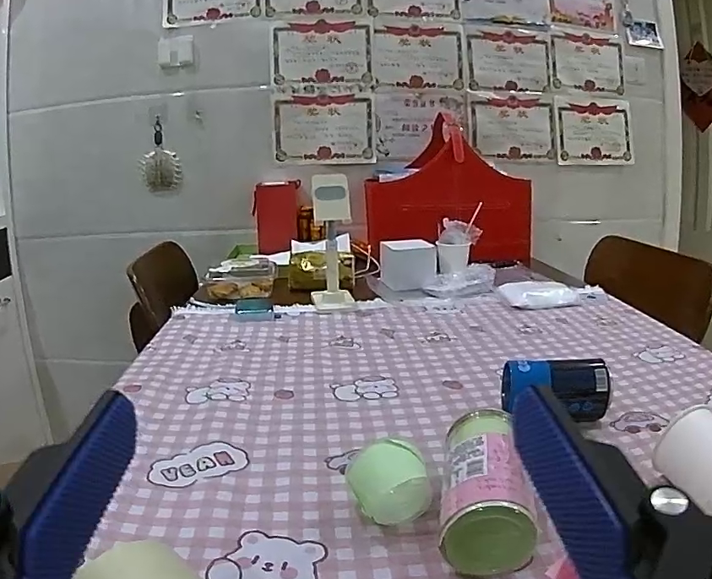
[request] what depth is the spot at pixel (228, 347) at
1. 75.1 cm 2. 147.1 cm
[reply] 1. 75.1 cm
[request] Kindly provide the distance between the spot at pixel (436, 160) and the spot at pixel (410, 316).
1. 48.2 cm 2. 32.8 cm
[reply] 1. 48.2 cm
[request] What's the spatial distance between the spot at pixel (590, 190) and the spot at pixel (375, 60)?
1. 40.9 cm 2. 76.2 cm
[reply] 2. 76.2 cm
[request] Find the depth of the spot at pixel (305, 347).
1. 230.3 cm 2. 131.5 cm 3. 42.9 cm 4. 75.1 cm
[reply] 4. 75.1 cm
[request] Distance of the spot at pixel (305, 347) relative to the spot at pixel (228, 347)?
1. 4.3 cm 2. 7.0 cm 3. 11.4 cm 4. 2.7 cm
[reply] 3. 11.4 cm
[request] If I'm looking through this camera, how far away is the spot at pixel (547, 205)?
1. 273.0 cm 2. 147.3 cm
[reply] 2. 147.3 cm
[request] How far away from the viewer does the spot at pixel (590, 190) sit?
1. 147.5 cm 2. 76.0 cm
[reply] 1. 147.5 cm
[request] Which is farther from the spot the photo was taken from, the spot at pixel (410, 316) or the spot at pixel (375, 60)?
1. the spot at pixel (375, 60) 2. the spot at pixel (410, 316)
[reply] 1. the spot at pixel (375, 60)
